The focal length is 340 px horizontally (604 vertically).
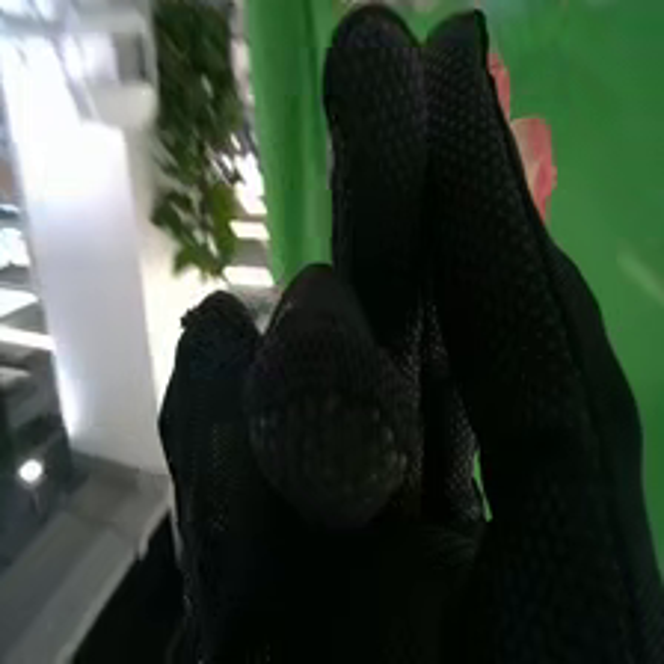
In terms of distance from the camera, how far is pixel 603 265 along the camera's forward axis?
1084 millimetres

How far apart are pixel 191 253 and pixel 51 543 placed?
1657 mm

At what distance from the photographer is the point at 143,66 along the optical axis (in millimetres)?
2289

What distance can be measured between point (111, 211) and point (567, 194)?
2853 mm

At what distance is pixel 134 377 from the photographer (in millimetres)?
2750

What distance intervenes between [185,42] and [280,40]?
1.69 meters

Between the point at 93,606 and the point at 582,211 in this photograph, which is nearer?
the point at 582,211

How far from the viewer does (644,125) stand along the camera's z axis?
994 millimetres

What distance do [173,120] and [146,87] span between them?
0.29 metres

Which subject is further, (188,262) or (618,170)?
(188,262)

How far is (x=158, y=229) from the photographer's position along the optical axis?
8.882ft

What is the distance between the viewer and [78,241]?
8.533 ft

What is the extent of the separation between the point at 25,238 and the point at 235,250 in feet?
5.38

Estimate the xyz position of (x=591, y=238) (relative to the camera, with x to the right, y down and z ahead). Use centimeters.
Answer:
(83.1, -16.6, 107.5)

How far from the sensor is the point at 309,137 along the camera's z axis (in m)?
1.32

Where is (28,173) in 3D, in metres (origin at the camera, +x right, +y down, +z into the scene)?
(-2.359, -0.676, 2.553)

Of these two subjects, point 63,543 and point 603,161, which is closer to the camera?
point 603,161

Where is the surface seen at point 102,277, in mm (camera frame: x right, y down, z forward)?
(-1843, -234, 2630)

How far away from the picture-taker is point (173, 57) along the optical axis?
2.50 metres

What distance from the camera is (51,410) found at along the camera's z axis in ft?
10.49

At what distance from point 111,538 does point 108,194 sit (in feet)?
4.90
